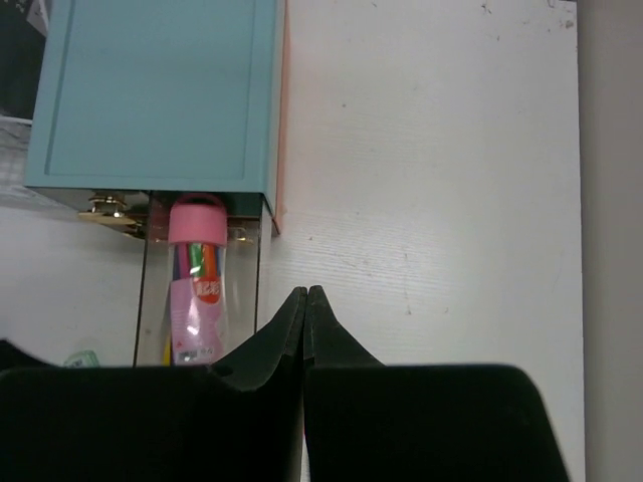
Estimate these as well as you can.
A string stretched from the point at (472, 187) to the point at (466, 325) would measure 147 mm.
A string stretched from the point at (411, 210) to the point at (27, 234) would measure 398 mm.
A string stretched from the point at (541, 197) to the point at (430, 17) would measure 244 mm.
In this image, the depth of the point at (472, 187) is roughly 425 mm.
The point at (411, 210) is at a depth of 418 mm.
The point at (541, 197) appears at a camera distance of 425 mm.
In this image, the depth of the point at (430, 17) is roughly 462 mm.
The camera sees the point at (466, 325) at a depth of 398 mm.
